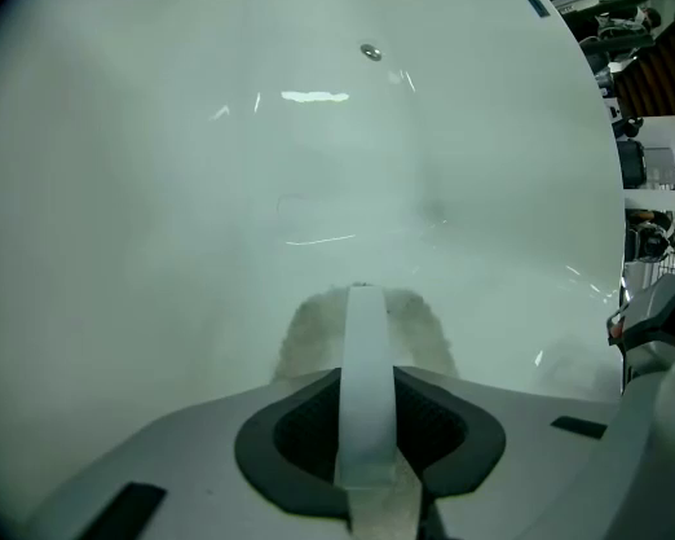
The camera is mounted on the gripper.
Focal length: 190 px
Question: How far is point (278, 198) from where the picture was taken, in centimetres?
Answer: The camera is 32.5 cm from point (278, 198).

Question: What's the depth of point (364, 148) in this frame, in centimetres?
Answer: The camera is 37.7 cm from point (364, 148).

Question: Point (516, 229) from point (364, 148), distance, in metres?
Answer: About 0.383 m apart.

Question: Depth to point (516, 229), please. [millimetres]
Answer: I'd say 326 mm.

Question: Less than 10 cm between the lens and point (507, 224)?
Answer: No.

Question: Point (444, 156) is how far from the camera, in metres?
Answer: Maybe 0.402 m.

